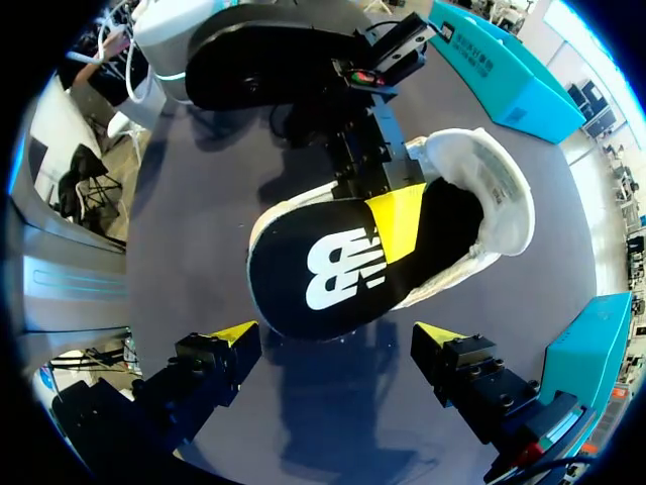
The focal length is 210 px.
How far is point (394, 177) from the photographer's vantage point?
0.09 m

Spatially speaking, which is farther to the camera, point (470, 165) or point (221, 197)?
point (221, 197)

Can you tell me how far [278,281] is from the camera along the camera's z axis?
7.8 cm

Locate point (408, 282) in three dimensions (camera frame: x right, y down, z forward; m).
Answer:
(0.040, 0.019, 0.114)

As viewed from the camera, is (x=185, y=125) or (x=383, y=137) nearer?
(x=383, y=137)

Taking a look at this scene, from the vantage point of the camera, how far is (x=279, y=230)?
7.8 cm

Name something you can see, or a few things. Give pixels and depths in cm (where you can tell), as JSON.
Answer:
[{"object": "insole", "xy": [333, 267], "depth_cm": 9.0}, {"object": "shoe", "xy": [495, 197]}]

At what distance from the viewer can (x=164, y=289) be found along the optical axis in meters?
0.20

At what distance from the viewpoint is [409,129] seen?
245 millimetres

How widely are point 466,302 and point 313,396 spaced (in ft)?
0.66

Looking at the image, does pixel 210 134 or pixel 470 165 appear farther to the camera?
pixel 210 134

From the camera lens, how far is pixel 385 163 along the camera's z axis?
8.3 centimetres

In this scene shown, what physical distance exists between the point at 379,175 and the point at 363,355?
0.584ft

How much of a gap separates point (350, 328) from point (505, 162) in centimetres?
11.1

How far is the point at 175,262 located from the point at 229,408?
0.630 feet

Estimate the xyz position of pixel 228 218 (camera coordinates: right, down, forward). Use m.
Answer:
(-0.123, -0.034, 0.218)

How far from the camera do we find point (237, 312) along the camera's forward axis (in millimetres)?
200

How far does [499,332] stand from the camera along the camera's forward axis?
199mm
